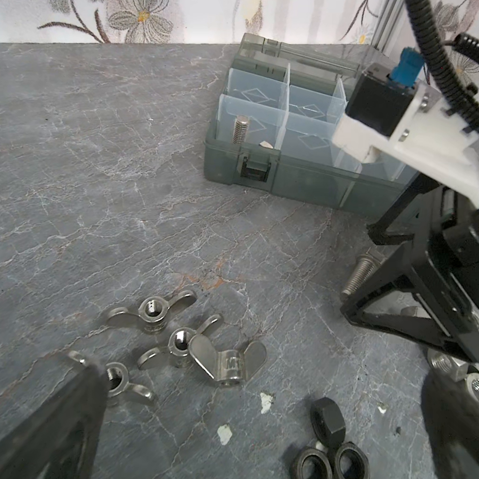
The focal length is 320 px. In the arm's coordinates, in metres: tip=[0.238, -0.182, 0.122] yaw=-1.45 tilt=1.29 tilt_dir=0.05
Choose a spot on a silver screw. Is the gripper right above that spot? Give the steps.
Silver screw: pixel (242, 120)
Spot straight below the gripper: (213, 458)
Offset right in the picture ≈ -0.005 m (measured parallel to the ground, though from here the point appears right of the landing spot)
Offset up in the picture ≈ 0.251 m
Picture right, in the arm's axes = (cos(yaw), sin(yaw)) = (cos(-1.45), sin(-1.45)) = (0.121, -0.993)
Picture up, in the arm's axes = (-sin(yaw), cos(yaw)) = (0.993, 0.121)
Move = offset right × picture right + offset up × picture up = -0.005 × (0.121, -0.993) + 0.251 × (0.993, 0.121) = (0.249, 0.035) m
New position = tip + move = (0.238, -0.182) + (0.249, 0.035) = (0.487, -0.147) m
Length of the move = √(0.249² + 0.035²) = 0.251 m
Lined up (within 0.02 m)? 0.251 ≥ 0.02, so no
